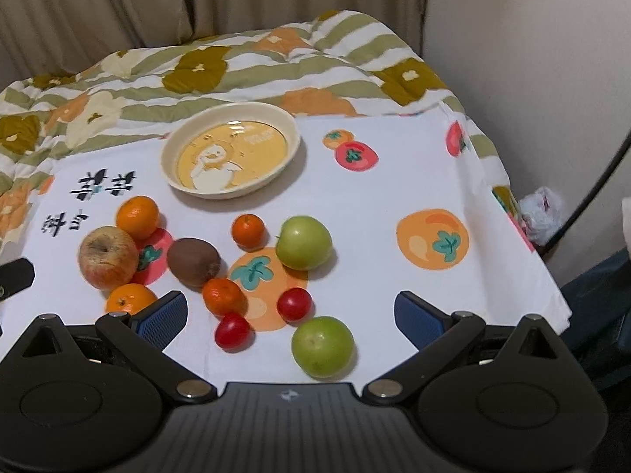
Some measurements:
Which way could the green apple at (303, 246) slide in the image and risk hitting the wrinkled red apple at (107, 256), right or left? Left.
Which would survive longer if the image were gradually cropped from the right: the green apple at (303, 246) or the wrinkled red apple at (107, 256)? The wrinkled red apple.
